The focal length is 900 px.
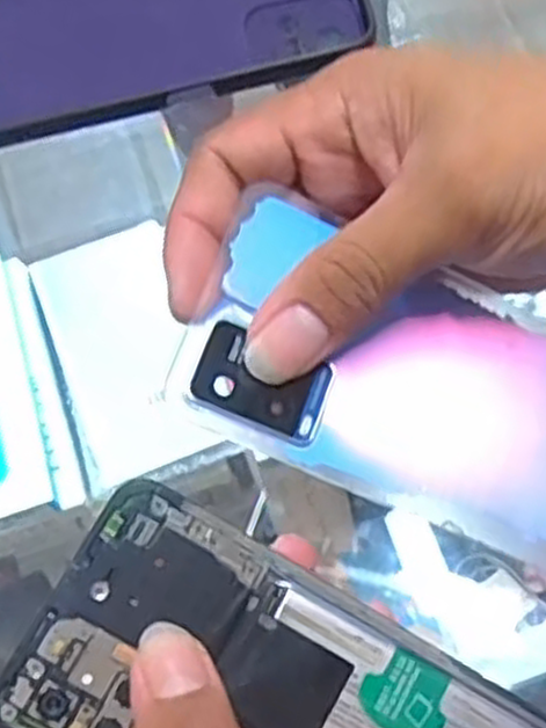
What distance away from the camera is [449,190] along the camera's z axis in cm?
22.1

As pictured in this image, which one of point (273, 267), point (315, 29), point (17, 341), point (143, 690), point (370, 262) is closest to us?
point (143, 690)

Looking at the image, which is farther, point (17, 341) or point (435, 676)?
point (17, 341)

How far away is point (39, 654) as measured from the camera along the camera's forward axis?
21.7 cm

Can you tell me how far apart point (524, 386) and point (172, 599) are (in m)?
0.118

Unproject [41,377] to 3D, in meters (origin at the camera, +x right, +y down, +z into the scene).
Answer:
(-0.134, 0.009, 0.534)

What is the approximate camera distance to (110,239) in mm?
592

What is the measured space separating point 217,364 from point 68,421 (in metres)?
0.305

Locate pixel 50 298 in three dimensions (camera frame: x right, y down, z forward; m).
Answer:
(-0.137, -0.038, 0.577)

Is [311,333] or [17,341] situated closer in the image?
[311,333]

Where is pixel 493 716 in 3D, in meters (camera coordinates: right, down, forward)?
(0.060, 0.096, 0.230)

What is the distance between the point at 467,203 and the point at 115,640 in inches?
5.43

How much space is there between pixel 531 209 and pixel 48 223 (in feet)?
1.378

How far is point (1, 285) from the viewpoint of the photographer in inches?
22.10

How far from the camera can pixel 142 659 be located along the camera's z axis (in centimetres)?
21.4

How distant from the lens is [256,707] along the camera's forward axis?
0.724 feet

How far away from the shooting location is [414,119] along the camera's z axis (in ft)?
0.776

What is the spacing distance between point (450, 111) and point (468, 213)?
1.17 inches

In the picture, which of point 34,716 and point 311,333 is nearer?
point 34,716

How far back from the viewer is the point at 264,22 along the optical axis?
1.272 ft

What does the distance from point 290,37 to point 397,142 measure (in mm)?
164

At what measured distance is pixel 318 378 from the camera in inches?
9.64

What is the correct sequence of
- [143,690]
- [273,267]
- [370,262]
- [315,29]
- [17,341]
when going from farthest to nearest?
1. [17,341]
2. [315,29]
3. [273,267]
4. [370,262]
5. [143,690]
